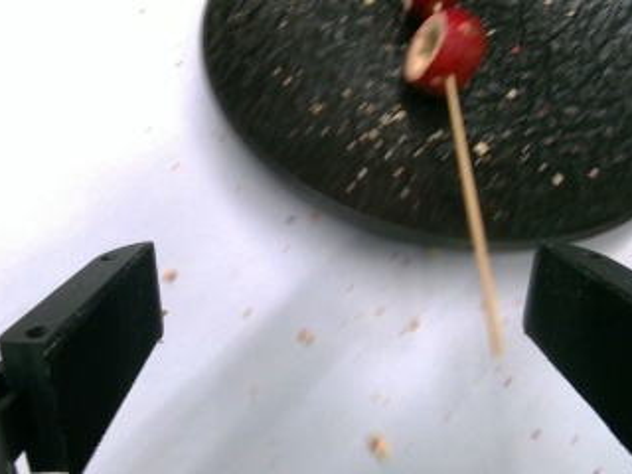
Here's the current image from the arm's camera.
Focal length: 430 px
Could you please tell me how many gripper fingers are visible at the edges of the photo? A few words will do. Two gripper fingers
Give me the depth of point (x=234, y=206). Give it in centimeters. Round it. 17 centimeters
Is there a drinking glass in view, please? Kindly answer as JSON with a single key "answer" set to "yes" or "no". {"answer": "no"}
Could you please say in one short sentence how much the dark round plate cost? I'm sorry, but I can't tell the plate's price from the photo.
